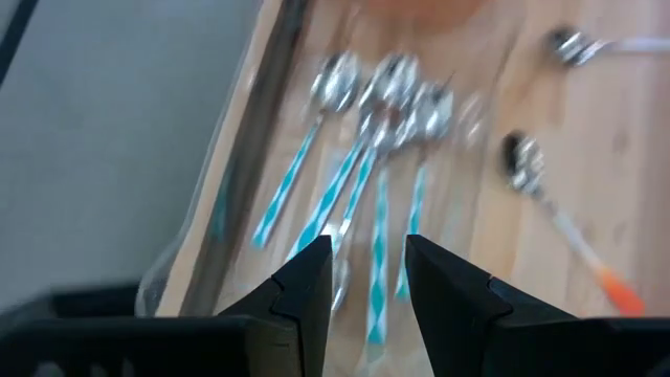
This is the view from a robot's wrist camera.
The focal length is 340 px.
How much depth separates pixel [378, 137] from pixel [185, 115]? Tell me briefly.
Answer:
The extra depth of pixel [185, 115] over pixel [378, 137] is 36.1 in.
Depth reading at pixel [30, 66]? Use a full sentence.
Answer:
From the viewpoint of this photo, pixel [30, 66] is 49.1 in away.
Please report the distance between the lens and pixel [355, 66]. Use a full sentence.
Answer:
In this image, the depth of pixel [355, 66] is roughly 11.6 in.
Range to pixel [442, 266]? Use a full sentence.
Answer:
The distance from the camera to pixel [442, 266] comes out to 3.2 in.
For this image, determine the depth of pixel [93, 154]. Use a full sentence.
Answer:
Relative to the camera, pixel [93, 154] sits at a depth of 46.3 in.
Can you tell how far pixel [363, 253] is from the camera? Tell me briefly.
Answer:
The distance from the camera to pixel [363, 253] is 10.6 in.
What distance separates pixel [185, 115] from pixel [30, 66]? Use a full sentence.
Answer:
Measured in 3D, the distance from pixel [185, 115] to pixel [30, 66] is 25.1 in.
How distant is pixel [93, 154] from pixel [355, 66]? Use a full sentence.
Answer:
The vector from pixel [355, 66] to pixel [93, 154] has a length of 48.9 in.
